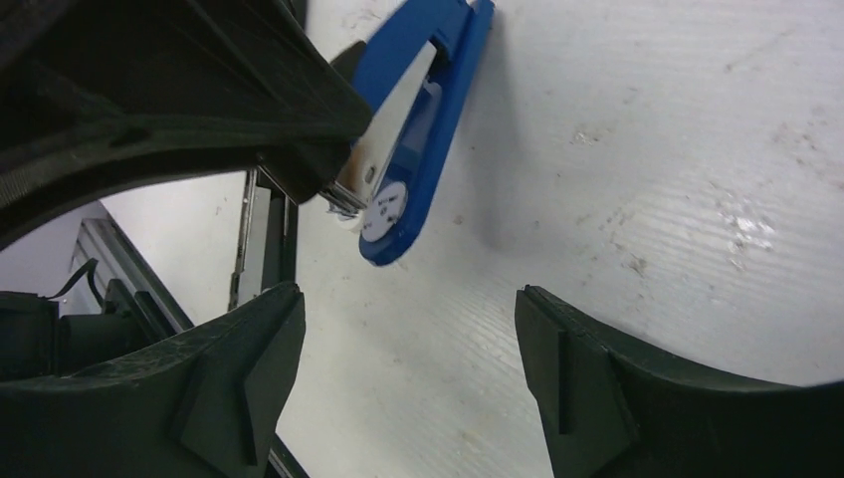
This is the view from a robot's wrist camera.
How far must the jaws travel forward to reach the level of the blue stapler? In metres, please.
0.104 metres.

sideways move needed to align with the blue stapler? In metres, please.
Right 0.005 metres.

